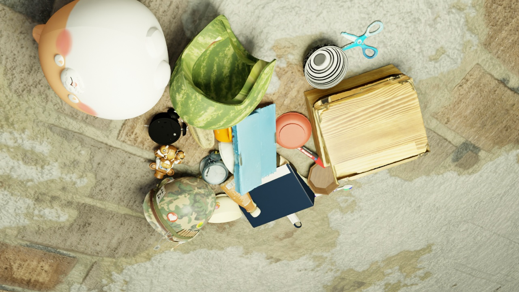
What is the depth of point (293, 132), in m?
1.107
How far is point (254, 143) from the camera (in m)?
1.048
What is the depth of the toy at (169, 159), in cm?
110.4
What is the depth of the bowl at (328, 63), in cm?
100.7
